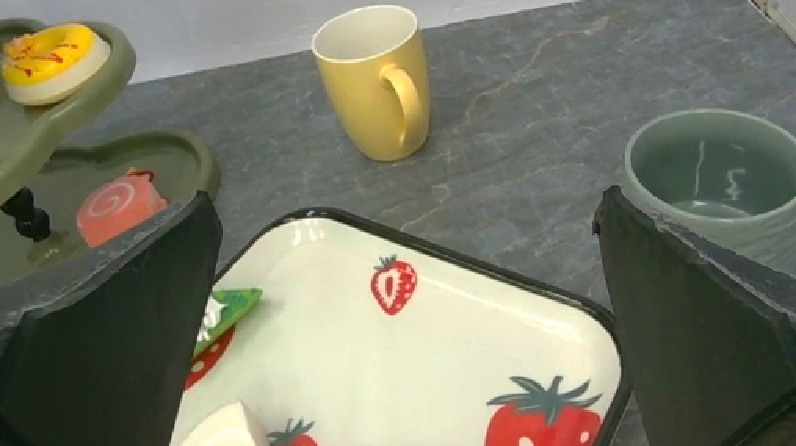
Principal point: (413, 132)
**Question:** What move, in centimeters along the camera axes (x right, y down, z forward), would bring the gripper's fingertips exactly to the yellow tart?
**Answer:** (-22.8, -6.3, 27.7)

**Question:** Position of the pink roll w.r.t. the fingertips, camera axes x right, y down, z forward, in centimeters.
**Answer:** (-21.0, 3.6, 34.0)

